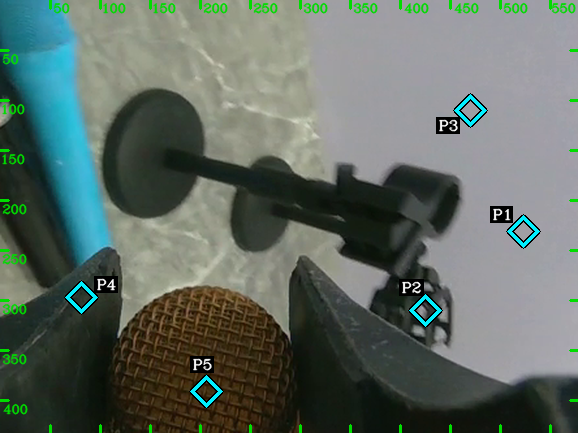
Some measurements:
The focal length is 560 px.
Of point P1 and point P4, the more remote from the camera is point P1.
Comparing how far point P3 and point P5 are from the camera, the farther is point P3.
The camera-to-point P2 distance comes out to 522 millimeters.
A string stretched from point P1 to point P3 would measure 160 millimeters.
